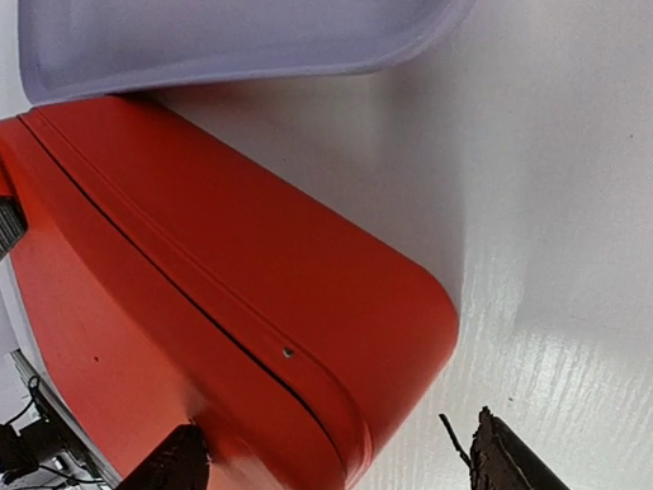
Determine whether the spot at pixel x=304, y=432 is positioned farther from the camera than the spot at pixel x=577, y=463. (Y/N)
N
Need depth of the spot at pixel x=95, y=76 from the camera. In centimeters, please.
19.9 cm
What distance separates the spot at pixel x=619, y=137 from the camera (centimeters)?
8.1 cm
